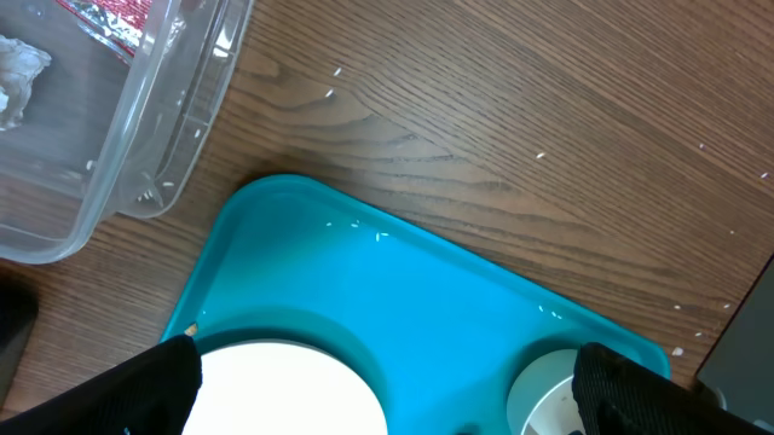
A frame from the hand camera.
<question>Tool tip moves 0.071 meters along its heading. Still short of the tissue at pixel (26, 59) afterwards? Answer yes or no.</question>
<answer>yes</answer>
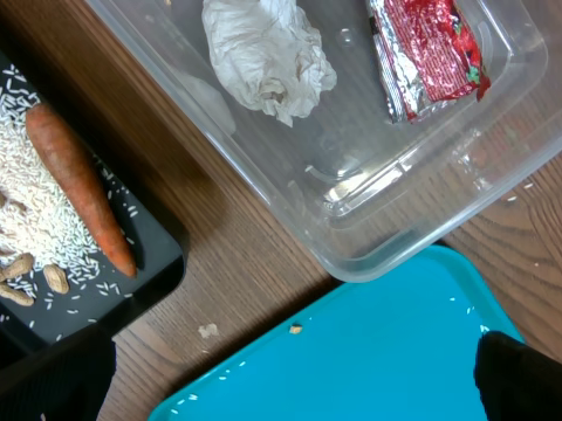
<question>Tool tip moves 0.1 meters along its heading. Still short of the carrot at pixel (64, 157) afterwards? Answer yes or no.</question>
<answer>yes</answer>
